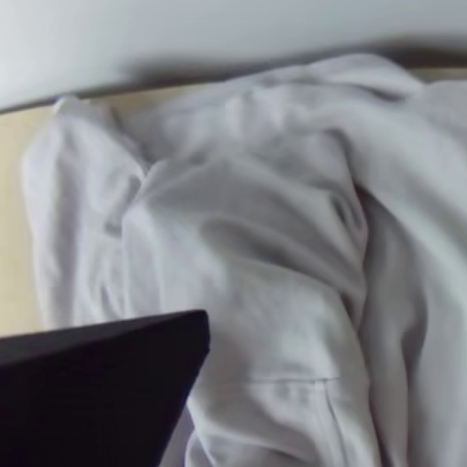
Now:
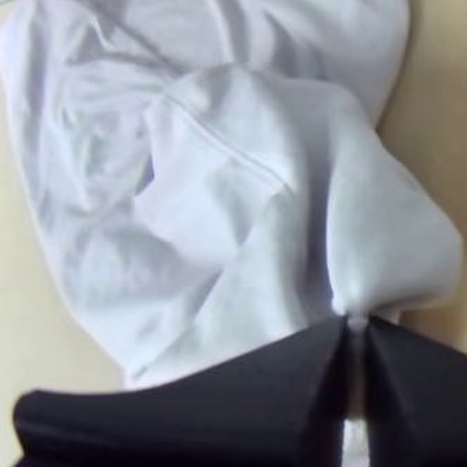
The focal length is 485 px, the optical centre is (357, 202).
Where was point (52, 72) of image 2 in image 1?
[87, 228]
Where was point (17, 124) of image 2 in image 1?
[46, 285]
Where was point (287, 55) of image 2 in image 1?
[412, 273]
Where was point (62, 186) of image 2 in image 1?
hidden
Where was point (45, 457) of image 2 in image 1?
on the gripper
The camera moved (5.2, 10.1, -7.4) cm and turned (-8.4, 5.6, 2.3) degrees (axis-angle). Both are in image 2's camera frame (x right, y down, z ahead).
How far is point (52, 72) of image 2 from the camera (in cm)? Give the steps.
Same point in image 1: (87, 228)
Lens distortion: too large to triangulate
Depth by eye ~ 36.8 cm
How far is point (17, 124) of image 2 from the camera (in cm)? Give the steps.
Same point in image 1: (46, 285)
Lens distortion: too large to triangulate
Depth by eye ~ 36.3 cm
